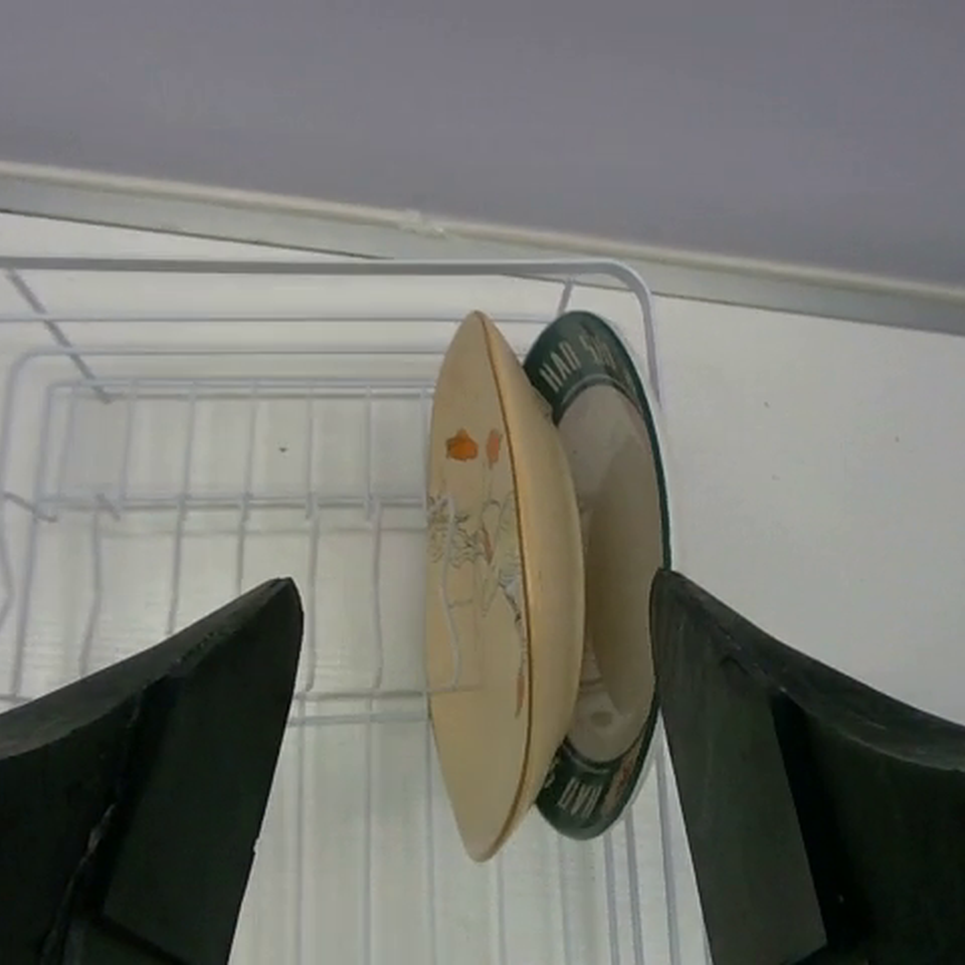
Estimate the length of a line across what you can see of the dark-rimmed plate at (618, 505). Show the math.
Physical span ≈ 17.5 cm
Edge pixels: (592, 313), (608, 826)
Apparent span = √((608 − 592)² + (826 − 313)²) = 513 px
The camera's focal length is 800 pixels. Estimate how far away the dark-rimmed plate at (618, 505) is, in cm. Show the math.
Distance from the camera = focal length × physical span ÷ apparent span = 800 × 17.5 ÷ 513 = 27.3 cm
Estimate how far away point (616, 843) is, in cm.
38.9
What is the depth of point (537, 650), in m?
0.227
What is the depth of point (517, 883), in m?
0.379
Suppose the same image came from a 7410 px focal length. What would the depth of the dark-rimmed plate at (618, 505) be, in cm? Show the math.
Distance from the camera = focal length × physical span ÷ apparent span = 7410 × 17.5 ÷ 513 = 252.8 cm
